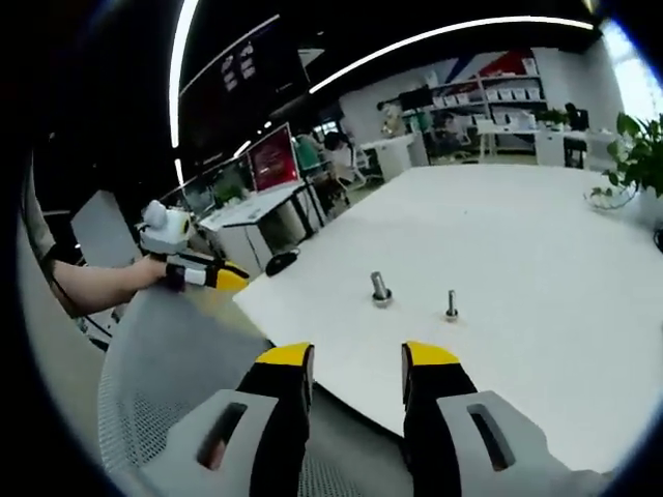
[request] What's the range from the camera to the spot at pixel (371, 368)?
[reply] Roughly 0.28 metres
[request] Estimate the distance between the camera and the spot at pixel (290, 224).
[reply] Roughly 2.44 metres
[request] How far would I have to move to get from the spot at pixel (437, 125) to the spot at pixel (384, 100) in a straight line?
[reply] Roughly 1.62 metres
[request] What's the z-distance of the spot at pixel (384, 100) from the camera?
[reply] Roughly 4.63 metres
